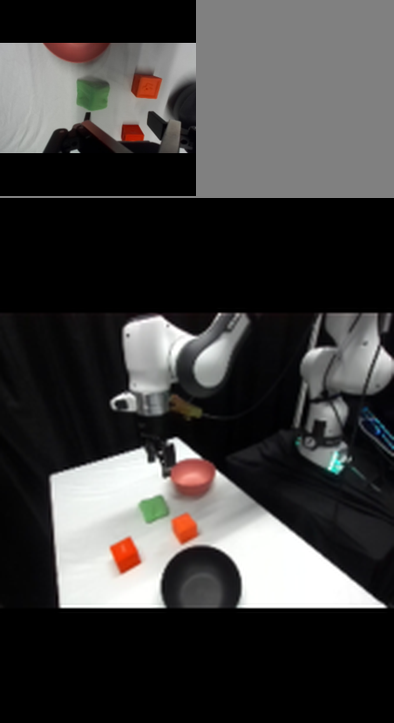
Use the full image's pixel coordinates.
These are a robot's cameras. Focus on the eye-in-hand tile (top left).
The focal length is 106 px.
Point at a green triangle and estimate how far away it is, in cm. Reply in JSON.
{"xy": [92, 93], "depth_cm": 27.9}
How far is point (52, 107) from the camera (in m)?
0.349
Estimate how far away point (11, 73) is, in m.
0.312
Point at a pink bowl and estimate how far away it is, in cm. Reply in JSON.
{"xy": [76, 52], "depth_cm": 27.6}
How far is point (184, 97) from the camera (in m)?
0.291
